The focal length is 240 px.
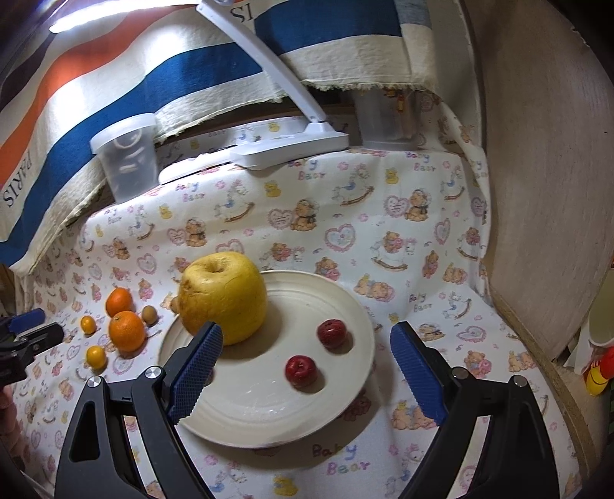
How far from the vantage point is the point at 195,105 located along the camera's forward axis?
0.23 m

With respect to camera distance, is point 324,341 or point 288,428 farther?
point 324,341

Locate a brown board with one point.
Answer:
(545,192)

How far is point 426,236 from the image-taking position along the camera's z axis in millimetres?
247

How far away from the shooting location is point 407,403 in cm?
15.0

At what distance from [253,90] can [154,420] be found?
1.226 feet

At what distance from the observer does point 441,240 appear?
252mm

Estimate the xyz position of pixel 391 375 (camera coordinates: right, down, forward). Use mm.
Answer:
(73, 100, 176)

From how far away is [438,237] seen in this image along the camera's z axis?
0.25 meters

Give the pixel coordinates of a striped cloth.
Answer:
(115, 88)

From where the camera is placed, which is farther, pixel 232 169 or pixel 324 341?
pixel 232 169

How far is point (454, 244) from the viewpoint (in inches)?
10.44

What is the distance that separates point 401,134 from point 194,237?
27.3 centimetres

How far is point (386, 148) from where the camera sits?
241 mm

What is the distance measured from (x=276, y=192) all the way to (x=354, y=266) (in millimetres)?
124

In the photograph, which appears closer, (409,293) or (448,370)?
(448,370)

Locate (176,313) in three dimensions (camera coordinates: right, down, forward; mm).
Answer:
(-161, 67, 253)

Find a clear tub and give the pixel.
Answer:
[129,157]

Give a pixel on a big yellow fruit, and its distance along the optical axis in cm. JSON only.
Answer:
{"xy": [223, 298], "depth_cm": 17.6}

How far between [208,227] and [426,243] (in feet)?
0.83

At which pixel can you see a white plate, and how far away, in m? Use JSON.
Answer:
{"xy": [338, 307], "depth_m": 0.228}

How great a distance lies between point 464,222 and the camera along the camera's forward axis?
257 mm
